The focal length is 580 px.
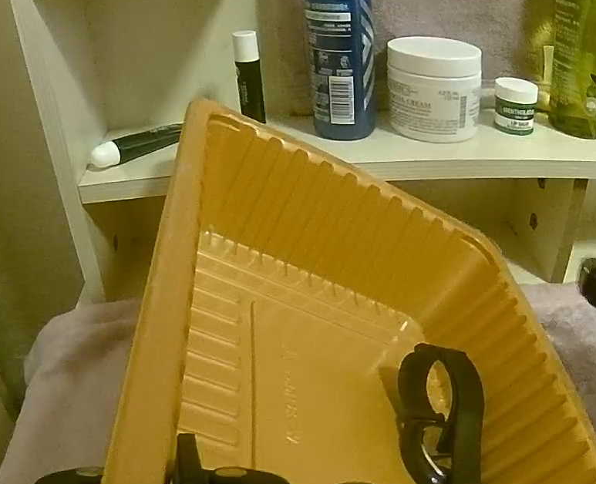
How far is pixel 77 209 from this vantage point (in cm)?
31.4

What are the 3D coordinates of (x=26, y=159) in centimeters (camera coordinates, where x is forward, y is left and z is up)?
(37.9, 19.3, 6.4)

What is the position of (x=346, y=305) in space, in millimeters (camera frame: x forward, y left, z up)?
(317, -27, -35)

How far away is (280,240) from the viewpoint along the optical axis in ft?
1.02

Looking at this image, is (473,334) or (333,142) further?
(333,142)

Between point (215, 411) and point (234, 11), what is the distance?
26.4 cm

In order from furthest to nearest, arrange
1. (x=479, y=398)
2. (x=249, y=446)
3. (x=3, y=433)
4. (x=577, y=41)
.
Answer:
(x=3, y=433), (x=577, y=41), (x=479, y=398), (x=249, y=446)

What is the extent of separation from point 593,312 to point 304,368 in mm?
223

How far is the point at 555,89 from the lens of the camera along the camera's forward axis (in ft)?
1.20

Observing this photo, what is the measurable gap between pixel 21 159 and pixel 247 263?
0.670 feet

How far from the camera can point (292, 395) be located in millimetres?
233

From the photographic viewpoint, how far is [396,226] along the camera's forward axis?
0.33m

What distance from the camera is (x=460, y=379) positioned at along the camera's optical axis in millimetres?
253

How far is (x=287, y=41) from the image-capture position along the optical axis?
0.36 m

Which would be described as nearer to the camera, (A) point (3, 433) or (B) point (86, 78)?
(B) point (86, 78)

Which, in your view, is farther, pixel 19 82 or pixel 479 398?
pixel 19 82

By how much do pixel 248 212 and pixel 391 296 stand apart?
10.2 cm

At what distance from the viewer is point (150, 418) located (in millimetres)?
115

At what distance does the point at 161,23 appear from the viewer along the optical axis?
35.5cm

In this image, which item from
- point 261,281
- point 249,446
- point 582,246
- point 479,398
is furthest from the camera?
point 582,246

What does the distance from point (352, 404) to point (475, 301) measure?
0.372 feet

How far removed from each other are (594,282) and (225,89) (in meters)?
0.26

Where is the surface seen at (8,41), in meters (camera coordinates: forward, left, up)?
(0.333, 0.186, 0.142)
